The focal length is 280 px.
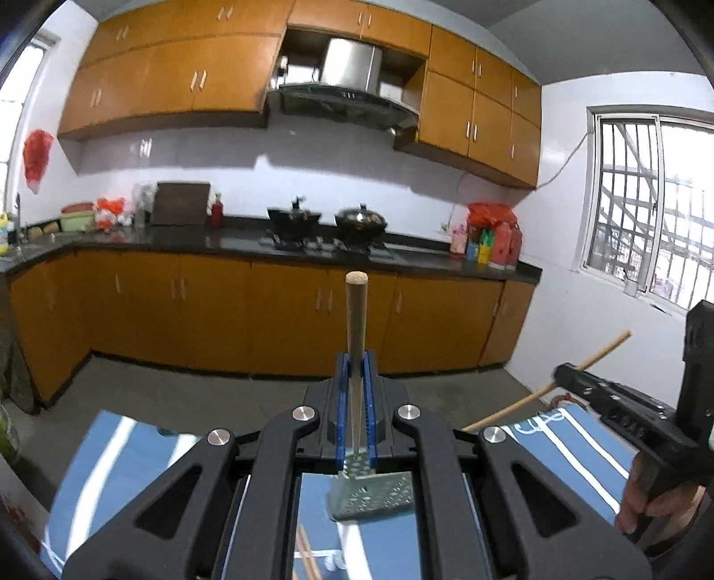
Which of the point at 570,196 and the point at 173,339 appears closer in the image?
the point at 173,339

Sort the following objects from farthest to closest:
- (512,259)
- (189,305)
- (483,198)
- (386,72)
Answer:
1. (483,198)
2. (512,259)
3. (386,72)
4. (189,305)

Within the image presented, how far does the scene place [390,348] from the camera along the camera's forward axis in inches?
62.65

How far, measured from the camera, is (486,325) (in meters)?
1.730

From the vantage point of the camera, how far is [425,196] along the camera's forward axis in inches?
75.75

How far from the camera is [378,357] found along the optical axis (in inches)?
62.80

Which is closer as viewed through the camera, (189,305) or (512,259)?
(189,305)

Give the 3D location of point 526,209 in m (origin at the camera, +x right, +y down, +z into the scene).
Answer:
(1.381, -0.646, 1.858)

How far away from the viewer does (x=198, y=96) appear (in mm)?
1035

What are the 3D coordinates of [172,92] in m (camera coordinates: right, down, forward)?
(-1.026, -1.100, 0.973)

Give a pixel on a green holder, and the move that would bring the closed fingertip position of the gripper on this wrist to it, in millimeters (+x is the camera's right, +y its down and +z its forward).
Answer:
(371, 489), offset (17, 193, 124)

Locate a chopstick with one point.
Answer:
(356, 321)

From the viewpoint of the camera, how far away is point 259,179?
1612 millimetres

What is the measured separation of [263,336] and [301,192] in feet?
3.123

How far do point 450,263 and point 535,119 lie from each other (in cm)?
146.2

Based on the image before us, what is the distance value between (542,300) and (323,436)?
2131 mm

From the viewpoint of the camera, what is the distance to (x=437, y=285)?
152.8 cm

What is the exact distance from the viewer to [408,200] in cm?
190.6

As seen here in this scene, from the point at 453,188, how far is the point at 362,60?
3.867 ft
